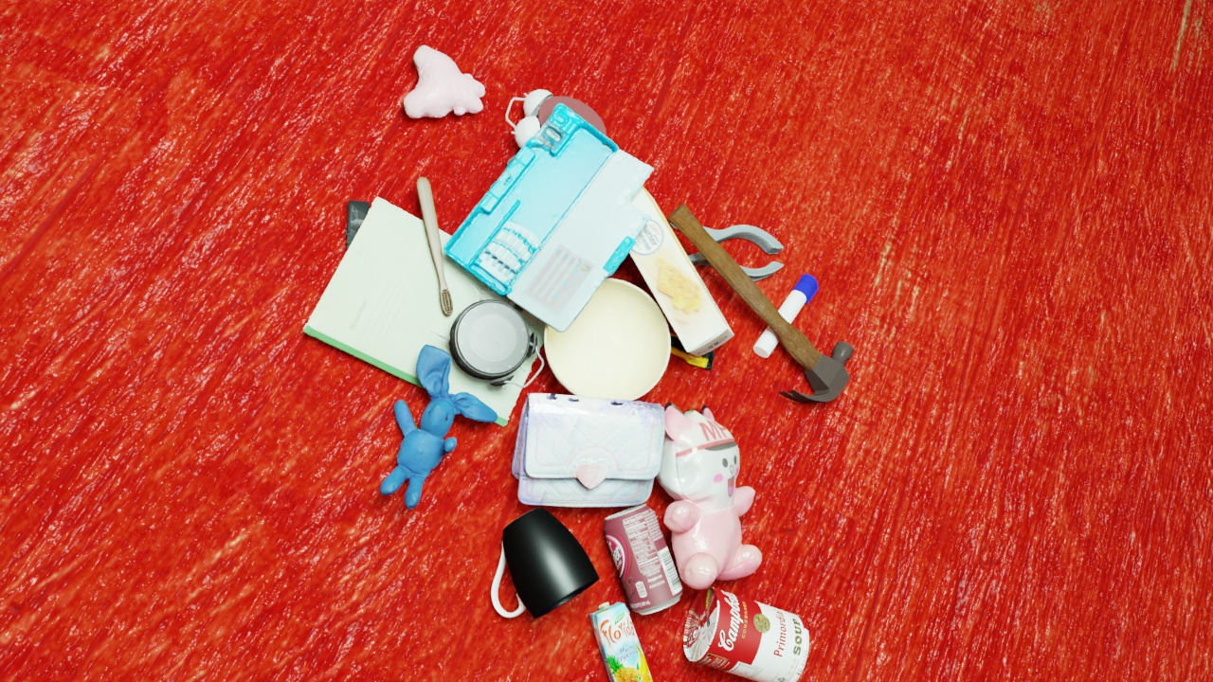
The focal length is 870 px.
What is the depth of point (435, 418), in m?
0.925
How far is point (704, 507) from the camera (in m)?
0.979
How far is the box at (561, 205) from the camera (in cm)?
101.6
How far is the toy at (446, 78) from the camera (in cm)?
107.6
